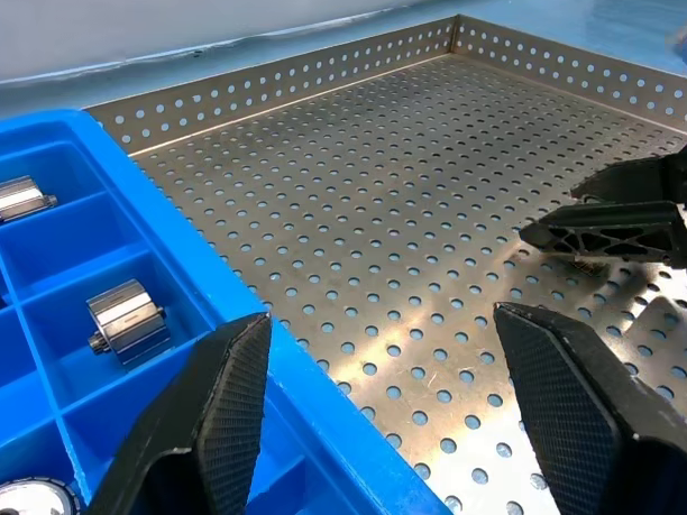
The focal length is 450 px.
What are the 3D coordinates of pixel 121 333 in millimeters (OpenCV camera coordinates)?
(-82, 28, 162)

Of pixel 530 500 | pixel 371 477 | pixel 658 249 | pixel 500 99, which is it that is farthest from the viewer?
pixel 500 99

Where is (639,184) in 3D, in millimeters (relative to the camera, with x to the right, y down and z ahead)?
(168, -42, 249)

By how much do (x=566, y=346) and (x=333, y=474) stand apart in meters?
0.07

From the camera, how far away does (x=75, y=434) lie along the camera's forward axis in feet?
0.45

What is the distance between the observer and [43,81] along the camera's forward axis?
16.23 inches

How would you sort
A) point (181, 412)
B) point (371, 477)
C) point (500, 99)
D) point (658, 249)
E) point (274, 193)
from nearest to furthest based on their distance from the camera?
1. point (181, 412)
2. point (371, 477)
3. point (658, 249)
4. point (274, 193)
5. point (500, 99)

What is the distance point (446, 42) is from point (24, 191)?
438 millimetres

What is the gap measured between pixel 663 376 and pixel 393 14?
56.7 cm

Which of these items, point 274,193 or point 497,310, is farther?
point 274,193

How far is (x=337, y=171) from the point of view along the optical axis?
1.034 feet

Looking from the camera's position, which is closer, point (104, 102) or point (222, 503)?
point (222, 503)

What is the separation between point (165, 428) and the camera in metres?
0.07

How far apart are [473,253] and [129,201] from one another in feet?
0.59

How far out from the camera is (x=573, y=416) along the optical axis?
7.3 cm

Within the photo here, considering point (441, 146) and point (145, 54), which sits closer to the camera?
point (441, 146)

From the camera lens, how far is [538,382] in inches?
3.39

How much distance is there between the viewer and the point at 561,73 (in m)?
0.42

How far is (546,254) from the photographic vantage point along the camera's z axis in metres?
0.26

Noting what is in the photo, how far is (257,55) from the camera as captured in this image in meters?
0.49

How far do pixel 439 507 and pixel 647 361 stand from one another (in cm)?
15.7

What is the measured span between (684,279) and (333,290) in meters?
0.19

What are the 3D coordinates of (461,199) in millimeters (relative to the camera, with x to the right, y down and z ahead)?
(79, -39, 294)
